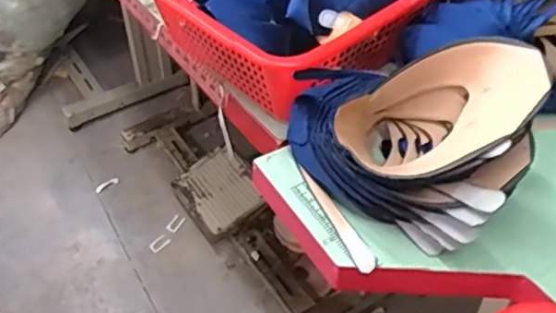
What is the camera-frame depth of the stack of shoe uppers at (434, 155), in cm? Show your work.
Edges: (286, 142), (533, 142)
True size across the view ≈ 22.8 cm
Size in the image = 533 - 286 = 247 px
Focal length ≈ 590 px
Depth = focal length * true size / size in the image = 590 * 22.8 / 247 = 54.5 cm
